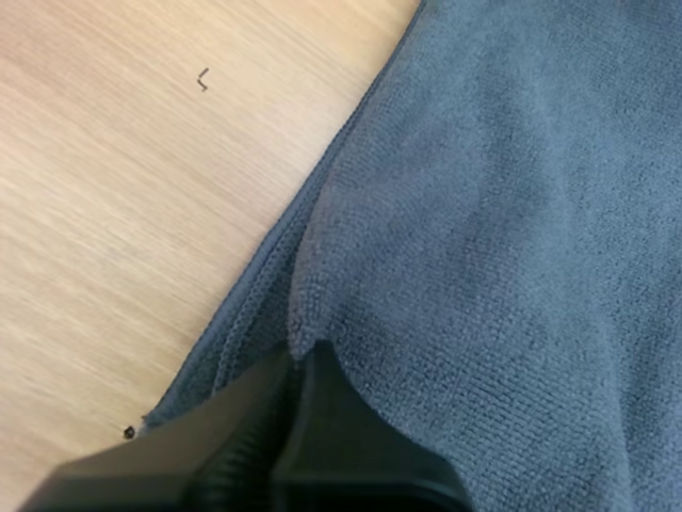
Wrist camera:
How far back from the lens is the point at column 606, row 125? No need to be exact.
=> 19 centimetres
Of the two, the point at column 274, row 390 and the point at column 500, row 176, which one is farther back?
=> the point at column 500, row 176
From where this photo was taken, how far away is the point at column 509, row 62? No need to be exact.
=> 19 centimetres
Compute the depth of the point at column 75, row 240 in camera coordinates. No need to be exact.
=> 12 centimetres
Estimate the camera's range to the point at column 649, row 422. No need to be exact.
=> 15 centimetres
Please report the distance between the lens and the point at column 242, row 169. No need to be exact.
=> 14 centimetres
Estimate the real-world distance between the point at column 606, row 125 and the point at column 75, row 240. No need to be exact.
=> 22 centimetres
